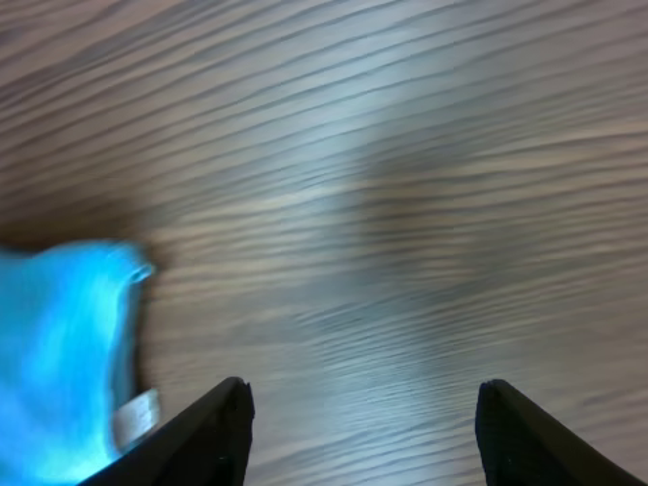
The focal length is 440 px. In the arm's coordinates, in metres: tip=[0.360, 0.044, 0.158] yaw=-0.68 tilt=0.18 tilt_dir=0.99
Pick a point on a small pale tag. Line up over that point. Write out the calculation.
Small pale tag: pixel (138, 416)
Going straight down, the gripper lands at: (369, 230)
Offset right in the image: about -0.148 m
Offset up in the image: about -0.124 m
Image right, in the arm's axes = (cos(yaw), sin(yaw)) = (cos(-0.68), sin(-0.68)) = (0.778, -0.629)
Image up, in the arm's axes = (-sin(yaw), cos(yaw)) = (0.629, 0.778)
Move = offset right * image right + offset up * image up = -0.148 * (0.778, -0.629) + (-0.124) * (0.629, 0.778) = (-0.193, -0.003) m
Goal = tip + move = (0.360, 0.044) + (-0.193, -0.003) = (0.167, 0.041) m
Distance to move = sqrt((-0.193)^2 + (-0.003)^2) = 0.193 m
Lined up before the move (within 0.02 m)? 0.193 >= 0.02, so no
